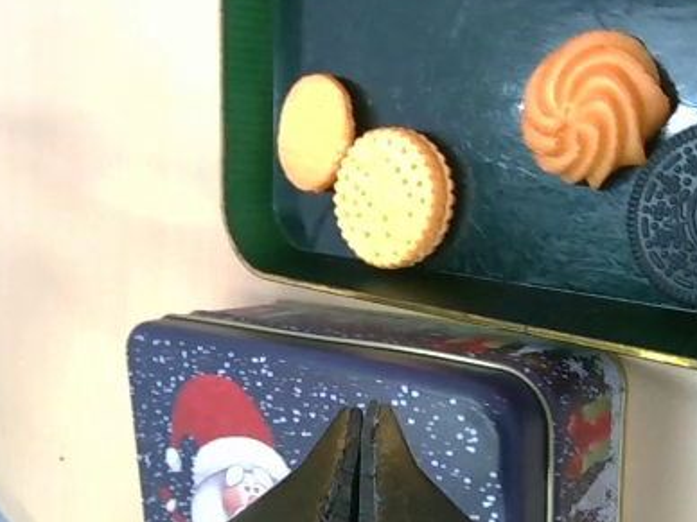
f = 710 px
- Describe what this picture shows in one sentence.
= Several different cookies sit in an open green metal container beside a dark blue Christmas tin with Santa on it, with dark gripper jaws at the bottom edge.
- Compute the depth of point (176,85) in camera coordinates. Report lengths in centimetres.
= 35.7
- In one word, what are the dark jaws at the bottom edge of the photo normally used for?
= Gripping
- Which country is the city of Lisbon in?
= Portugal
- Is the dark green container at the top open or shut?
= Open
